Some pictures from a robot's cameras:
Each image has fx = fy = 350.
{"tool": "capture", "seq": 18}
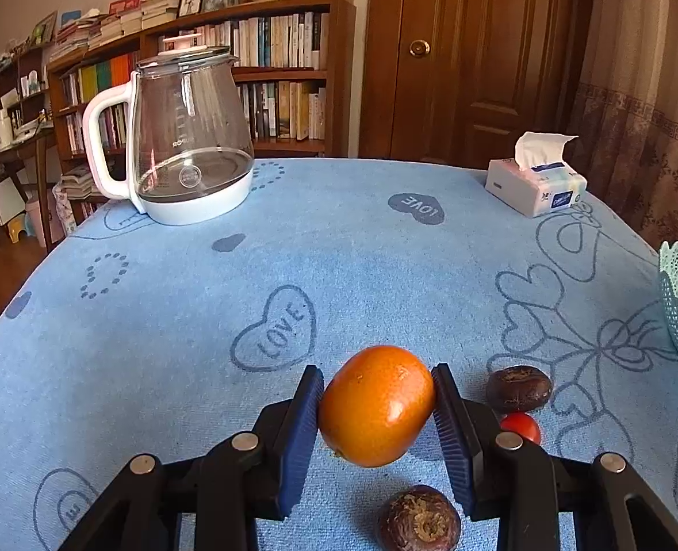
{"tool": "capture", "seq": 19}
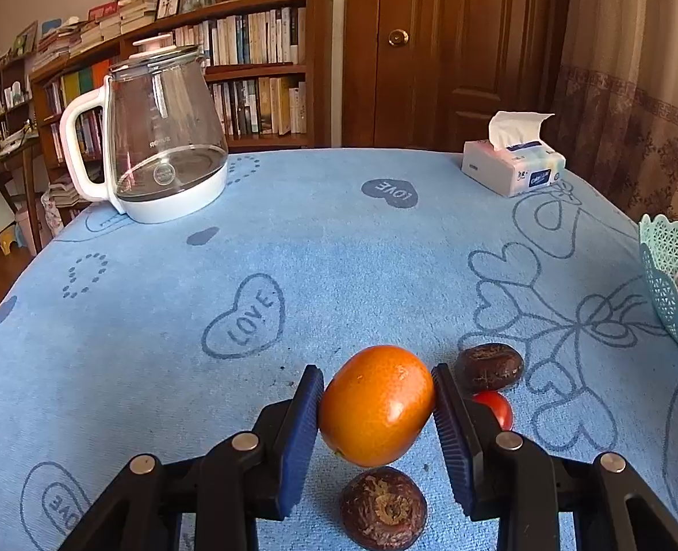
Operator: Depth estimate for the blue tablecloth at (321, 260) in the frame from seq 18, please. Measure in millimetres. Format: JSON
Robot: {"estimate_mm": 311}
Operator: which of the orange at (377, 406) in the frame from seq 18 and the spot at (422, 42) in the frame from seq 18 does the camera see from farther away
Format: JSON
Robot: {"estimate": "spot at (422, 42) in the frame from seq 18"}
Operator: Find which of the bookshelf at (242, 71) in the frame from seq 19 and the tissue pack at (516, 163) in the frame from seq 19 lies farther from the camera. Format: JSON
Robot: {"estimate": "bookshelf"}
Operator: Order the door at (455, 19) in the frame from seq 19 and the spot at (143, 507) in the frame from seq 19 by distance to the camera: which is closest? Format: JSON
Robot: {"estimate": "spot at (143, 507) in the frame from seq 19"}
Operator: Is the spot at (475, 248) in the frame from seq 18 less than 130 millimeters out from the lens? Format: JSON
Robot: {"estimate": false}
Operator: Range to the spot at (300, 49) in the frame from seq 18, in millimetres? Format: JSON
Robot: {"estimate_mm": 1036}
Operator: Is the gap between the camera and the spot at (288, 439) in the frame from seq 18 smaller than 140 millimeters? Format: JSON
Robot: {"estimate": true}
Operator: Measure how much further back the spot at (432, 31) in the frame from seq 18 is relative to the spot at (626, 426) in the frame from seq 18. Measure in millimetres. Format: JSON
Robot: {"estimate_mm": 871}
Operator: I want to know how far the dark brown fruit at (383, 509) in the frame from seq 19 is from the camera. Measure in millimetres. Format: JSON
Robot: {"estimate_mm": 127}
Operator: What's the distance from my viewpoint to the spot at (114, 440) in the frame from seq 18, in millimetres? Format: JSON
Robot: {"estimate_mm": 167}
